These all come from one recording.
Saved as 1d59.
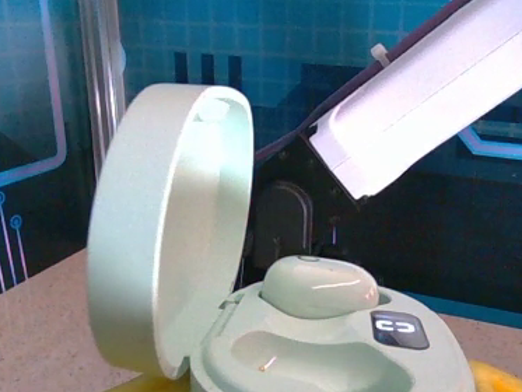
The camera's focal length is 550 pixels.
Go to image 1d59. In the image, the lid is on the left.
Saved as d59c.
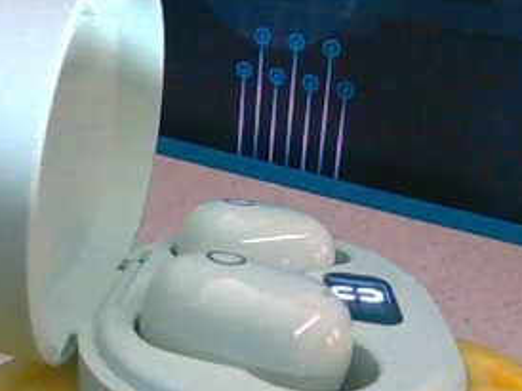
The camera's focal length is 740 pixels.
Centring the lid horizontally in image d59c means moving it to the right.
